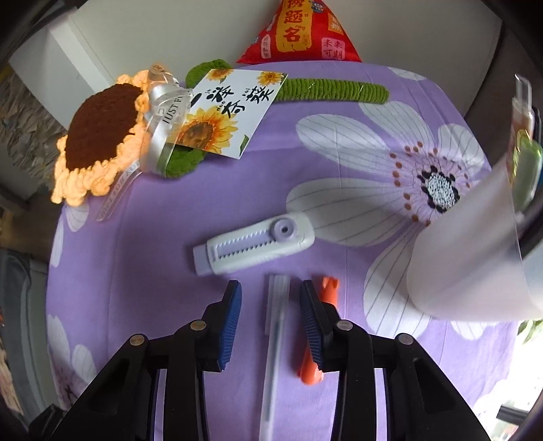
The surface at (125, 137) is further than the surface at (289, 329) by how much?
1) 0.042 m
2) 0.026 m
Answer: 1) 0.042 m
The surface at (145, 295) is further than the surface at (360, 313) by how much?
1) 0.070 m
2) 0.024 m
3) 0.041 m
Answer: 2) 0.024 m
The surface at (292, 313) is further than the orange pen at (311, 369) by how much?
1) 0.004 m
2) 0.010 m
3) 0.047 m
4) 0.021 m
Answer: 4) 0.021 m
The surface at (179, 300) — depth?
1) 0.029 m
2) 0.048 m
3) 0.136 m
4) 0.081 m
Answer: 3) 0.136 m
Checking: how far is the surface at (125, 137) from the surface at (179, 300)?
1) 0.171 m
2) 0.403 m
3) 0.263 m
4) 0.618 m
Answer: 1) 0.171 m
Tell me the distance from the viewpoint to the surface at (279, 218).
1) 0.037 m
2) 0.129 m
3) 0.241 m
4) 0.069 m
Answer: 2) 0.129 m
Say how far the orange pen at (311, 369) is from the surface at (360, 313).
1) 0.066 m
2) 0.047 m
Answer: 2) 0.047 m
